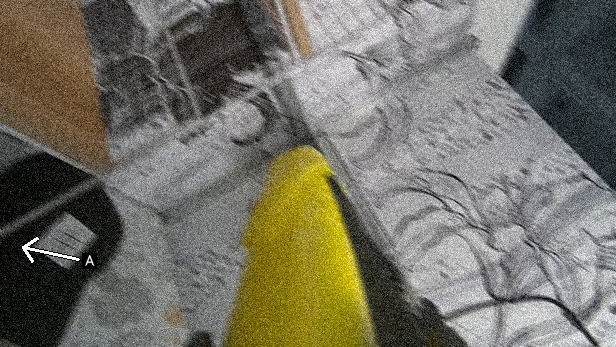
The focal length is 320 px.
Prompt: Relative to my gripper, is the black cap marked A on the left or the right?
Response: Left

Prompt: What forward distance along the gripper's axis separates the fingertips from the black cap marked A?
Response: 0.228m

